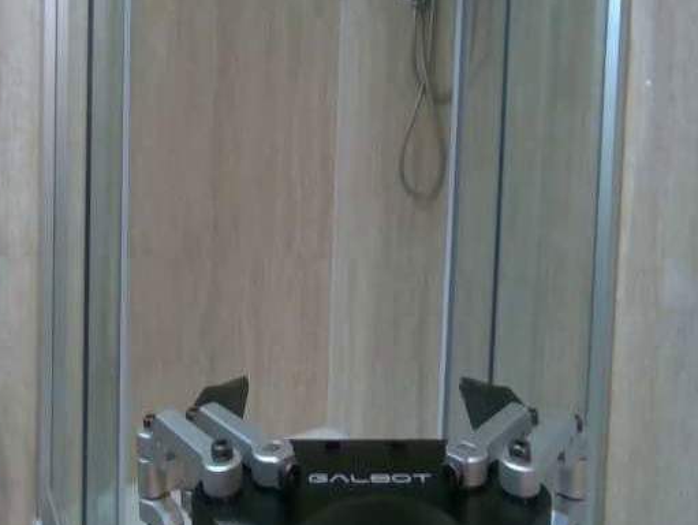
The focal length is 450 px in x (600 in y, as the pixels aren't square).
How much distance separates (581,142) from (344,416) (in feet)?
3.051

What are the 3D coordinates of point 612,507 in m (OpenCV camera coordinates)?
(0.518, 0.361, 0.903)

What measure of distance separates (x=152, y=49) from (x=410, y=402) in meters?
1.000

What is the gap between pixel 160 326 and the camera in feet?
3.887

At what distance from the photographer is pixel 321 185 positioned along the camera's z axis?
1.494 metres

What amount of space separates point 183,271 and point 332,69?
709 millimetres

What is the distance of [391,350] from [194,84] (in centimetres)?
80.0

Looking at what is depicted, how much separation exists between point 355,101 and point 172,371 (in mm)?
835

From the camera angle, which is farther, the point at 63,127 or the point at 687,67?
the point at 63,127

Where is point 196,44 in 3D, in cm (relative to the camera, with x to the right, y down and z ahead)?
(-42.5, -45.4, 119.7)

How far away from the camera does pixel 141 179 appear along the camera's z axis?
1.110m

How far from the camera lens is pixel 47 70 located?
96.0cm

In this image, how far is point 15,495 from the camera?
3.248 ft

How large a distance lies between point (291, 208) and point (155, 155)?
43.8 cm

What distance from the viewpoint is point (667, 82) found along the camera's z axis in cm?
82.1

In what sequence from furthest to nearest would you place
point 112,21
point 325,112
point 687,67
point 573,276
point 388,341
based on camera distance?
point 325,112, point 388,341, point 573,276, point 687,67, point 112,21

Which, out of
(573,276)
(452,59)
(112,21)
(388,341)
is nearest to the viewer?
(112,21)

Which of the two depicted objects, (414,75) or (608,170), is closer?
(608,170)

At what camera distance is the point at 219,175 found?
1.265m

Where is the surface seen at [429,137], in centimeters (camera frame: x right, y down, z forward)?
(22.1, -26.2, 123.2)

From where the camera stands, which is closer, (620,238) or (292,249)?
(620,238)

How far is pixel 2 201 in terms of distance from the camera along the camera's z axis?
0.941m

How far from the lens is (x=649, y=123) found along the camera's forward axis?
843mm
